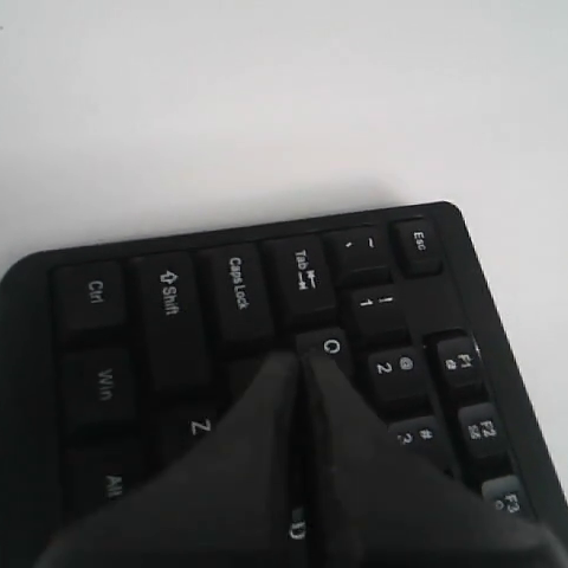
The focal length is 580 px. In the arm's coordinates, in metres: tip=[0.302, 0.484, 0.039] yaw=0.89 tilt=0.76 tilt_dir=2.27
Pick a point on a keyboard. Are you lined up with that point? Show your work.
Keyboard: at (128, 343)
Where the gripper would land if lowered straight down: (262, 442)
Error right in the image ≈ -0.038 m
Error up in the image ≈ 0.023 m
Image right, in the arm's axes = (cos(yaw), sin(yaw)) = (cos(0.89), sin(0.89)) = (0.629, 0.777)
Image up, in the arm's axes = (-sin(yaw), cos(yaw)) = (-0.777, 0.629)
Move = error right * image right + error up * image up = -0.038 * (0.629, 0.777) + 0.023 * (-0.777, 0.629) = (-0.042, -0.015) m
Target = tip + move = (0.302, 0.484) + (-0.042, -0.015) = (0.260, 0.469) m
Distance to move = sqrt((-0.042)^2 + (-0.015)^2) = 0.045 m
Lined up (within 0.02 m)? 0.045 >= 0.02, so no
